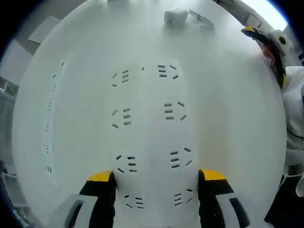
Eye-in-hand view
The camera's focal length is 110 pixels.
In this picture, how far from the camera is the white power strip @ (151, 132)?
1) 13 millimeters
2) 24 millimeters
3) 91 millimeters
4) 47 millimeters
3
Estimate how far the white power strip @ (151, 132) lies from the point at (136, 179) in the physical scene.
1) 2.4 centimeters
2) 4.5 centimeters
2
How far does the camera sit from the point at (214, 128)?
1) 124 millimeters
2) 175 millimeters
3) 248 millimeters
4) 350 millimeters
1
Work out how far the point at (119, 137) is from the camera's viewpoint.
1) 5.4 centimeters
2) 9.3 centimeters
2
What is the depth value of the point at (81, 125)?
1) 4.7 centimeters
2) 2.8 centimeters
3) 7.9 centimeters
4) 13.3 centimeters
4
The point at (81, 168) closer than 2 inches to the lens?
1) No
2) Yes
1
